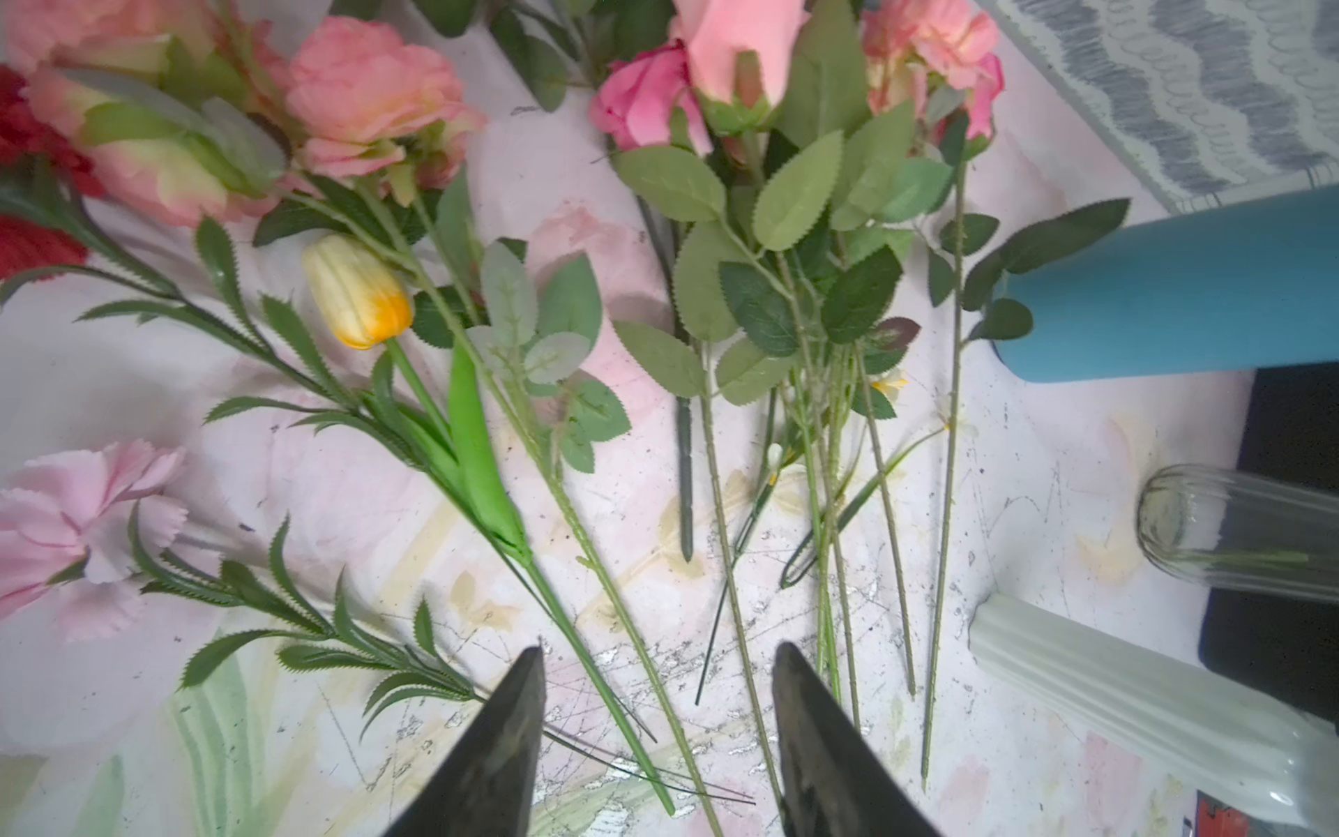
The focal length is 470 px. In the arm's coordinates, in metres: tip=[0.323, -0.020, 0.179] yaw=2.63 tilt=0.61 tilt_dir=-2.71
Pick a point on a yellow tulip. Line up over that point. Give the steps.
Yellow tulip: pixel (360, 294)
Going straight down, the gripper lands at: (541, 515)
Error right in the image ≈ -0.076 m
Error up in the image ≈ 0.094 m
Image right, in the arm's axes = (cos(yaw), sin(yaw)) = (cos(2.63), sin(2.63)) = (-0.872, 0.490)
Image up, in the arm's axes = (-sin(yaw), cos(yaw)) = (-0.490, -0.872)
Move = error right × image right + error up × image up = -0.076 × (-0.872, 0.490) + 0.094 × (-0.490, -0.872) = (0.020, -0.119) m
Goal = tip + move = (0.323, -0.020) + (0.020, -0.119) = (0.343, -0.139) m
Length of the move = √(0.020² + (-0.119)²) = 0.121 m
Already lined up (within 0.02 m)? 0.121 ≥ 0.02, so no
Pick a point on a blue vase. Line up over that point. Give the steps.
Blue vase: pixel (1201, 291)
Going straight down, the gripper lands at: (541, 515)
Error right in the image ≈ 0.334 m
Error up in the image ≈ 0.112 m
Image right, in the arm's axes = (cos(yaw), sin(yaw)) = (cos(2.63), sin(2.63)) = (-0.872, 0.490)
Image up, in the arm's axes = (-sin(yaw), cos(yaw)) = (-0.490, -0.872)
Move = error right × image right + error up × image up = 0.334 × (-0.872, 0.490) + 0.112 × (-0.490, -0.872) = (-0.346, 0.066) m
Goal = tip + move = (0.323, -0.020) + (-0.346, 0.066) = (-0.023, 0.046) m
Length of the move = √((-0.346)² + 0.066²) = 0.352 m
Already lined up (within 0.02 m)? 0.352 ≥ 0.02, so no
